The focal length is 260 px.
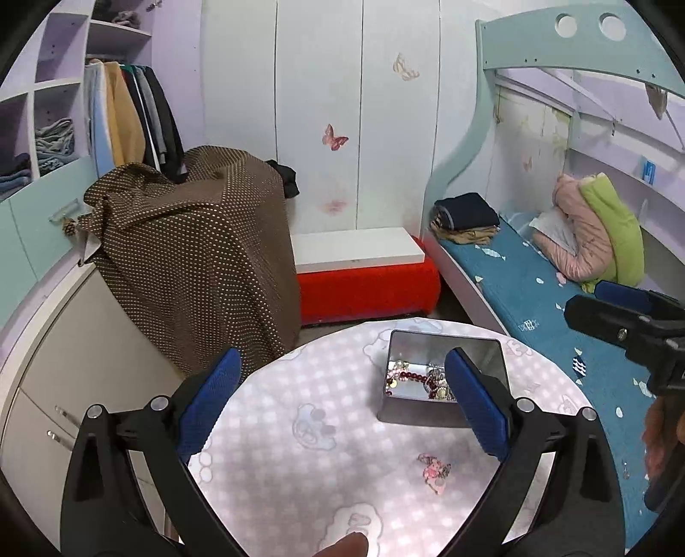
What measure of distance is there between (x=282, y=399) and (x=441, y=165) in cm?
133.6

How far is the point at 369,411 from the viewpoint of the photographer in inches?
11.32

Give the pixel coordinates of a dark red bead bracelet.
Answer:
[411, 377]

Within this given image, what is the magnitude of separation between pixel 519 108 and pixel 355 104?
0.990 m

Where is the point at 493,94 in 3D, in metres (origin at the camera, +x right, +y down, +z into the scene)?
(0.809, -0.975, 0.990)

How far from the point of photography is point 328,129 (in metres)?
1.093

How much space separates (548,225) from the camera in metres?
1.061

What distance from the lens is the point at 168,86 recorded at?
0.743 meters

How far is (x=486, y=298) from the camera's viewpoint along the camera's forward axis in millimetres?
896

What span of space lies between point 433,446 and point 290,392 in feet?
0.622

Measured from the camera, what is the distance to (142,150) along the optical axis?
2.152 feet

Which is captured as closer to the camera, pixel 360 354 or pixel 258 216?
pixel 360 354

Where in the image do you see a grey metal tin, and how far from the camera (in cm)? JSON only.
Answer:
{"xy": [492, 351], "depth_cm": 28.8}

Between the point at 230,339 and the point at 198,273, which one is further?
the point at 230,339

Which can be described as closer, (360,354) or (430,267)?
(360,354)

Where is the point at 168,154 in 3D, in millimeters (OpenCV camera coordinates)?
(-721, -500, 824)

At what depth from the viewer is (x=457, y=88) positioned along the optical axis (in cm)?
99.8

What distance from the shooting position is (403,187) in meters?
1.301

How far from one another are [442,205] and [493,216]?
28.1 centimetres
